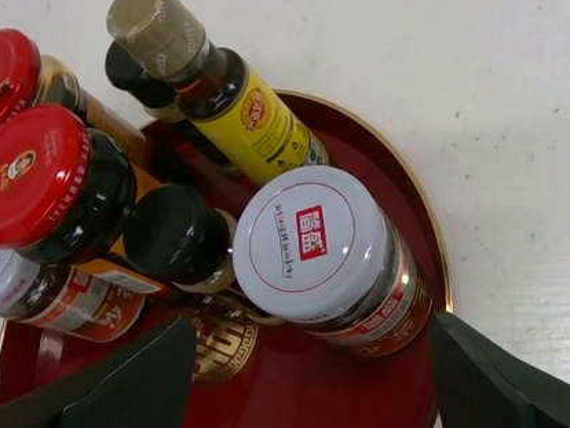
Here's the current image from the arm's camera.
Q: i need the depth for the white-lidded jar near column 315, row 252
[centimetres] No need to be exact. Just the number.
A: 20
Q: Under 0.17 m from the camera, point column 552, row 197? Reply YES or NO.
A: NO
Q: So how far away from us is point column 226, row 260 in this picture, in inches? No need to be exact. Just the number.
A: 9
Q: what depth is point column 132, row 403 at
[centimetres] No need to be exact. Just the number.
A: 10
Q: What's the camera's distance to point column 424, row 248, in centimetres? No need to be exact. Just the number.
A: 28
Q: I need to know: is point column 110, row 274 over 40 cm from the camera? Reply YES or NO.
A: NO
